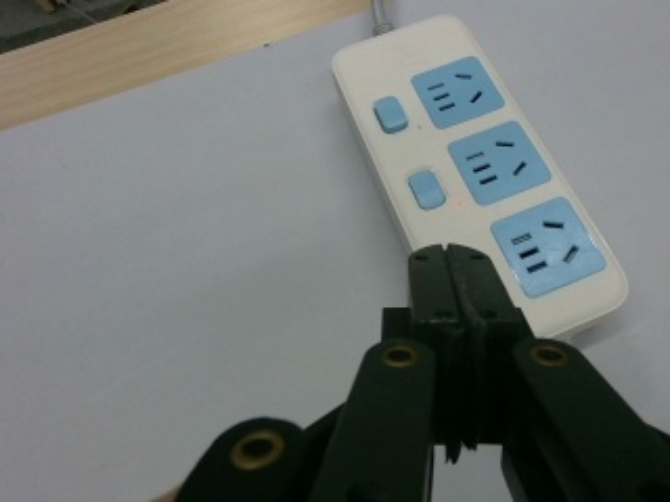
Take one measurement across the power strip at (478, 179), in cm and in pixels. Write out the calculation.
Real span ≈ 7.1 cm
Edges: (401, 228), (539, 141)
Span in the image = √((539 − 401)² + (228 − 141)²) = 163 px
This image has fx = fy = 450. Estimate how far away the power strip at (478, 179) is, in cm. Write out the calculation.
Depth = focal length × real span / span in the image = 450 × 7.1 / 163 = 19.6 cm
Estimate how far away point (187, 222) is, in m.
0.222
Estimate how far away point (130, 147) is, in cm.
24.2
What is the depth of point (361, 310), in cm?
20.0
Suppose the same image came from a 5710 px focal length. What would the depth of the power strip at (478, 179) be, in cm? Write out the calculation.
Depth = focal length × real span / span in the image = 5710 × 7.1 / 163 = 248.7 cm
